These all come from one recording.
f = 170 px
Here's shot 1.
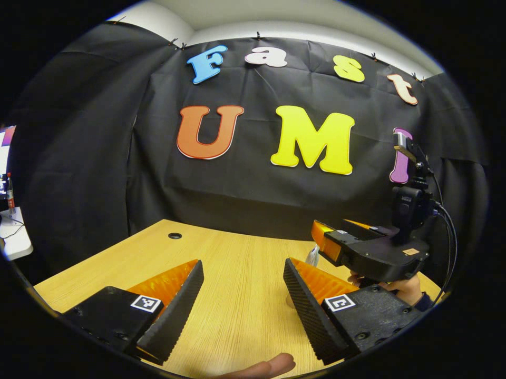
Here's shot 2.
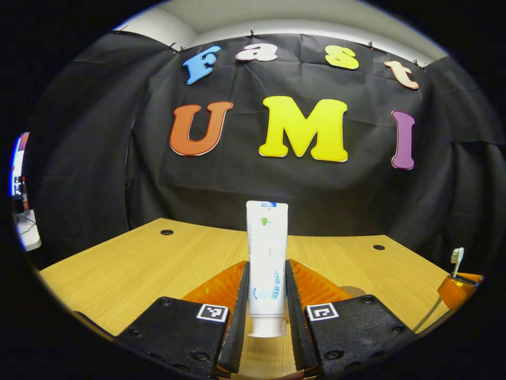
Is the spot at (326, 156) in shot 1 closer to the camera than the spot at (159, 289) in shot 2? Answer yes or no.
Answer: No.
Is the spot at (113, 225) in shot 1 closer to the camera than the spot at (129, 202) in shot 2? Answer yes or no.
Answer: Yes.
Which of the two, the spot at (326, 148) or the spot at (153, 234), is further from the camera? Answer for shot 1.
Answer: The spot at (326, 148).
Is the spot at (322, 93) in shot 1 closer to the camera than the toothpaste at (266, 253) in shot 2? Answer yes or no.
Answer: No.
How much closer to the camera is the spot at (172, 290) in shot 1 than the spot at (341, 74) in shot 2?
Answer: 45 cm.
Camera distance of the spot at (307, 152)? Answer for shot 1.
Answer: 62 cm.
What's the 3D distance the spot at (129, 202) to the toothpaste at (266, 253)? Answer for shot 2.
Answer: 82 cm.
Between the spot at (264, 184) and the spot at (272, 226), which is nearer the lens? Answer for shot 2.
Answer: The spot at (272, 226).
